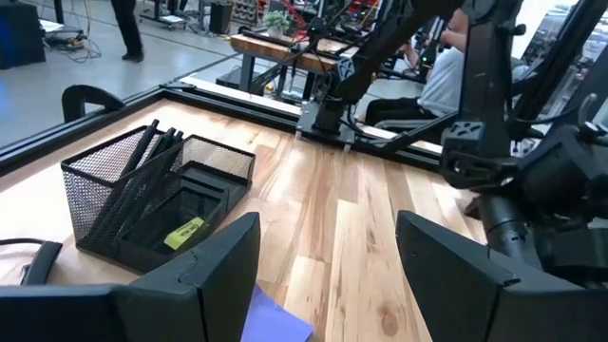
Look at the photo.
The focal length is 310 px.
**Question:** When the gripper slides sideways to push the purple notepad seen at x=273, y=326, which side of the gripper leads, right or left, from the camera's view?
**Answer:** Left.

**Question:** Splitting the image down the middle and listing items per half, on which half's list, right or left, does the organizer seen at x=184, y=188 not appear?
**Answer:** Right.

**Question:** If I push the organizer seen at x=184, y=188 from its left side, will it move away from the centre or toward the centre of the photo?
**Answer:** Toward the centre.

